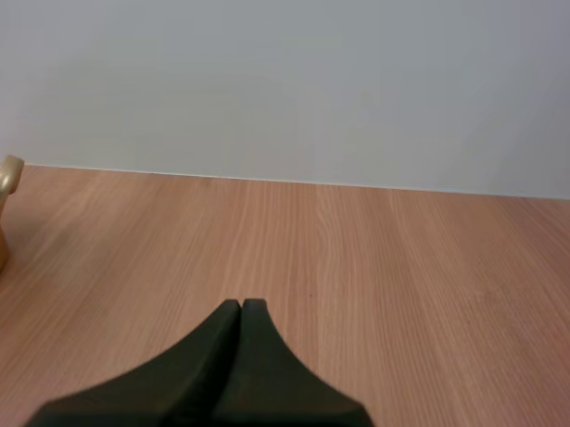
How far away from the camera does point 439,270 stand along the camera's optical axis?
317 millimetres

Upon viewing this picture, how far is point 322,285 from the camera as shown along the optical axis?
297 millimetres

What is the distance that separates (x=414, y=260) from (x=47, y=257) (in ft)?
1.075

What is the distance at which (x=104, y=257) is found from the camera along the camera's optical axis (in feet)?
1.038

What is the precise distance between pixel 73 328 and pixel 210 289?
100 mm

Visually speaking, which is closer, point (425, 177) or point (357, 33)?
point (357, 33)

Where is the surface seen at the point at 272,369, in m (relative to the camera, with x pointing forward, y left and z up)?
(0.070, 0.003, -0.031)

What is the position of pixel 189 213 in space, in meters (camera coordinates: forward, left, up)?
(0.375, 0.099, 0.000)

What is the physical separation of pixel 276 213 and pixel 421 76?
199 mm

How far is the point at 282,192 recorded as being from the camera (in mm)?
413

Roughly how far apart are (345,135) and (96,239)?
0.272 meters

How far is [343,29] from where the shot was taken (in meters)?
0.333

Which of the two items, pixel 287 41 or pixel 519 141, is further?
pixel 519 141

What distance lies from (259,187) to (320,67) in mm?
147

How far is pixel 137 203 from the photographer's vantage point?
1.263 ft

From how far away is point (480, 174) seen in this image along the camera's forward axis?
0.411 meters

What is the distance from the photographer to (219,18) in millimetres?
331

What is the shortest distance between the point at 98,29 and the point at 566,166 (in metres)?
0.514

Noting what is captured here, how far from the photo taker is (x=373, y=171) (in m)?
0.417

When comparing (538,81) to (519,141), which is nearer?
(538,81)

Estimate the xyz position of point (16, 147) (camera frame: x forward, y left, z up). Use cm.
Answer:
(42.7, 32.2, 7.9)
